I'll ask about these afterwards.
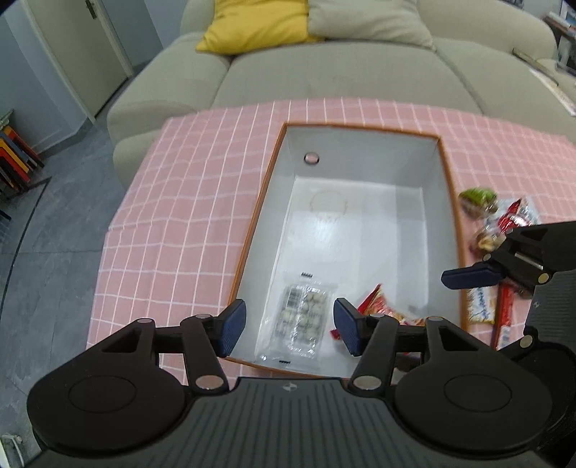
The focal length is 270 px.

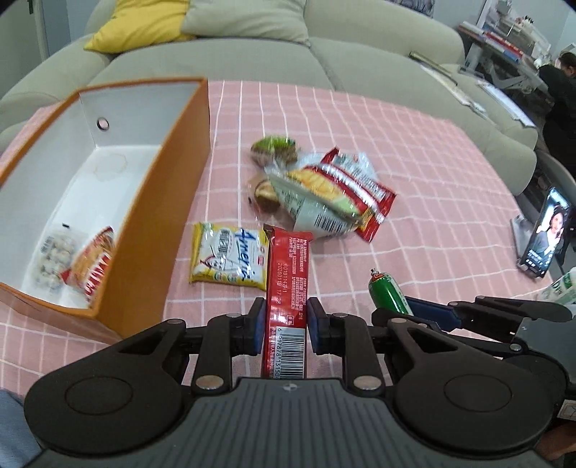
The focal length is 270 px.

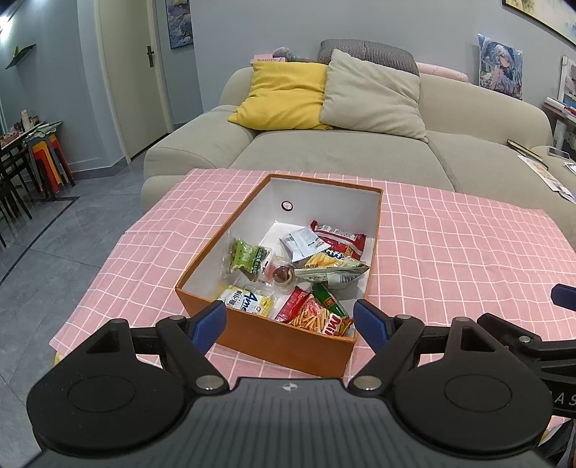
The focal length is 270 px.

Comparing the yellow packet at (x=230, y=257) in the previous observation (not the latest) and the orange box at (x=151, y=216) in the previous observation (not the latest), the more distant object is the yellow packet.
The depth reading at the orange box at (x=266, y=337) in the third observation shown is 28.6 cm.
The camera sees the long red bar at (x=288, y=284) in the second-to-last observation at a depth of 15.1 cm.
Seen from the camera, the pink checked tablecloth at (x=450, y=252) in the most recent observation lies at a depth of 47.0 cm.
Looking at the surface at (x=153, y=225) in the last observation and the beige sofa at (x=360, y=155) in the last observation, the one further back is the beige sofa at (x=360, y=155) in the last observation.
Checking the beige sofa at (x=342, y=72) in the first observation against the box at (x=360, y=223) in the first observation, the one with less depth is the box.
